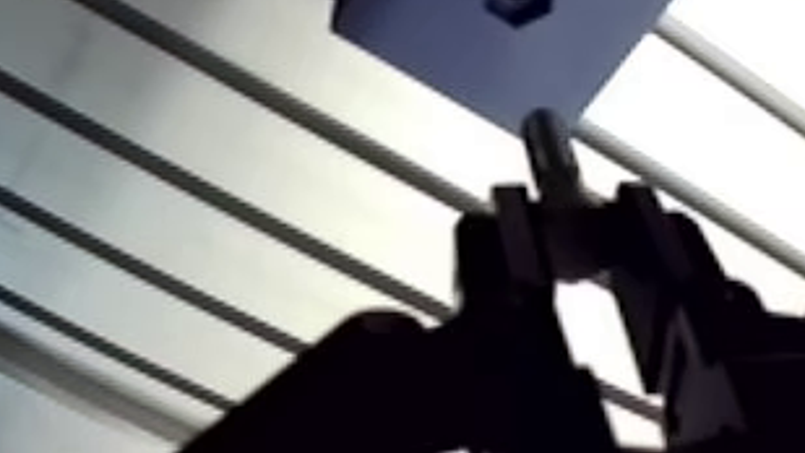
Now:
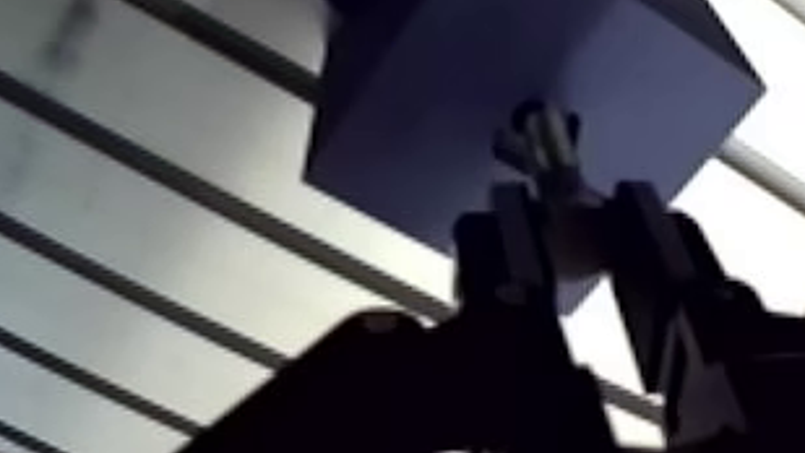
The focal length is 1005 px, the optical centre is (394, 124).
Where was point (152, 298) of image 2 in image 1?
[187, 178]
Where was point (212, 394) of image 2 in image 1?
[241, 273]
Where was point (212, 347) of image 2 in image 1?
[242, 227]
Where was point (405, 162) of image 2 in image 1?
[413, 14]
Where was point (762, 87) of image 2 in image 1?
out of view
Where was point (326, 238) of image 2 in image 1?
[342, 118]
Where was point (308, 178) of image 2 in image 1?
[335, 28]
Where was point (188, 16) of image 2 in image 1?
out of view
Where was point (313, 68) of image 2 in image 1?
out of view
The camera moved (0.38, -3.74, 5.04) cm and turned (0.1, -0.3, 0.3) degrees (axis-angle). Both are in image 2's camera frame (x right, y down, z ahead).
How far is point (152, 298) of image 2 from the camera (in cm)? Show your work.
Match in image 1: (187, 178)
Lens distortion: too large to triangulate
Depth by eye ≈ 33.3 cm
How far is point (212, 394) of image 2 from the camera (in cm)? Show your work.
Match in image 1: (241, 273)
Lens distortion: too large to triangulate
Depth by eye ≈ 35.0 cm
